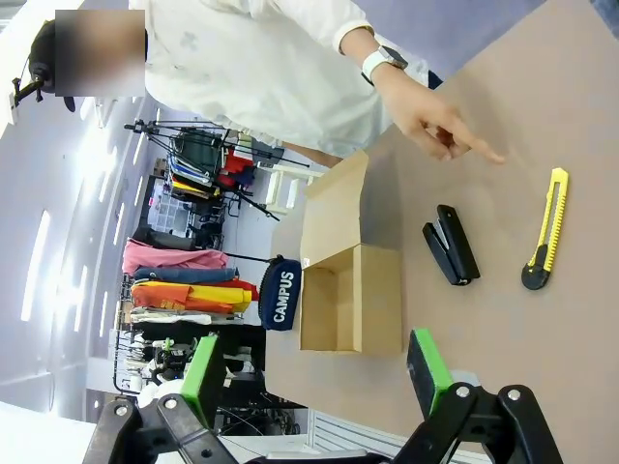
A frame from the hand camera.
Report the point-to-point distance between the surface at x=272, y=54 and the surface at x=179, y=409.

A string stretched from the surface at x=272, y=54 to the surface at x=179, y=409 would measure 0.69 m.

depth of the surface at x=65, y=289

Looking through the camera, the surface at x=65, y=289 is about 3.65 m away.

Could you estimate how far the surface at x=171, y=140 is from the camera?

From where the picture was taken, the surface at x=171, y=140 is about 3.86 m away.

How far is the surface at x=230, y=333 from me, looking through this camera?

From where the picture was taken, the surface at x=230, y=333 is about 2.12 m away.

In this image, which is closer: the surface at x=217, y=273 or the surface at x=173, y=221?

Of the surface at x=217, y=273 and the surface at x=173, y=221, the camera is closer to the surface at x=217, y=273.

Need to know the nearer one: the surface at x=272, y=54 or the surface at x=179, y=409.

Of the surface at x=272, y=54 and the surface at x=179, y=409, the shallower in depth is the surface at x=179, y=409.

